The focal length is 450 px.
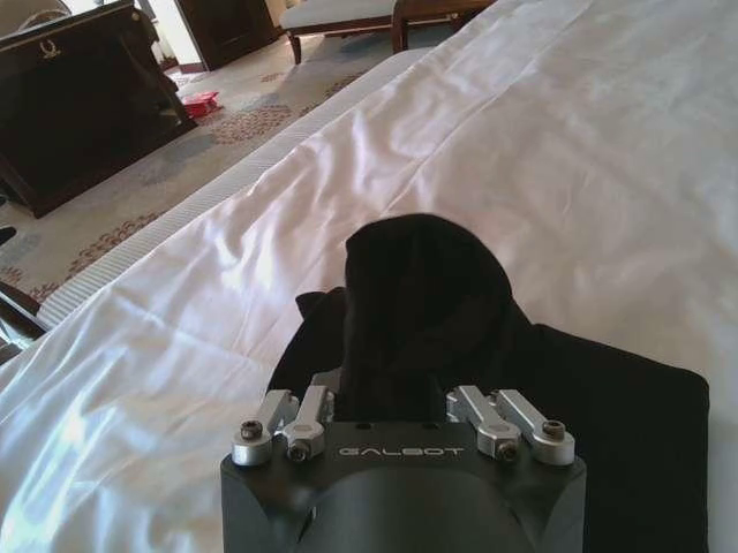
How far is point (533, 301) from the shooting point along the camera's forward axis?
0.355 m

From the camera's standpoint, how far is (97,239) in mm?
2194

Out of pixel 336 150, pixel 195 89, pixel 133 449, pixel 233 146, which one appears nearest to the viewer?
pixel 133 449

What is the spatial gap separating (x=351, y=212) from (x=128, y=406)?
29.6 centimetres

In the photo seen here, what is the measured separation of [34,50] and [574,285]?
118.43 inches

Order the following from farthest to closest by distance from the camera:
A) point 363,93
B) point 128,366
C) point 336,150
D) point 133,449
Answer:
point 363,93
point 336,150
point 128,366
point 133,449

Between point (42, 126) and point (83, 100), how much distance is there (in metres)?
0.299

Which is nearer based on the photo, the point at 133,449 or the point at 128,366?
the point at 133,449

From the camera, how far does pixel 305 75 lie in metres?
3.407

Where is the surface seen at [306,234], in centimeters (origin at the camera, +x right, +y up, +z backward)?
(-6.4, 5.0, -50.1)

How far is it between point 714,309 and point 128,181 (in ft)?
9.626

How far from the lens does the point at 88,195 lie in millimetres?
2667

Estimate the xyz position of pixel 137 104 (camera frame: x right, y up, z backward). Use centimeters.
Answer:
(-153.0, 118.9, -303.2)

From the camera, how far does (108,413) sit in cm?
38.6

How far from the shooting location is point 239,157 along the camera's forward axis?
2494 mm

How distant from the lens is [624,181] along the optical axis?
44.1 centimetres

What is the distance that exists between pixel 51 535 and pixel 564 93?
70.9 cm

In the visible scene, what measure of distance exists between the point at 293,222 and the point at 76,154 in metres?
2.880

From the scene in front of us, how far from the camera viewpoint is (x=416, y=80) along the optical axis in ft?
2.702

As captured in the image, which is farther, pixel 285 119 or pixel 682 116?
pixel 285 119

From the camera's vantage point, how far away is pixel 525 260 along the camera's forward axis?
0.391m

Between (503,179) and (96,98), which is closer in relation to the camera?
(503,179)

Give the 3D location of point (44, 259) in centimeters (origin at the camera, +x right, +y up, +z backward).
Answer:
(-154.9, 9.6, -216.8)
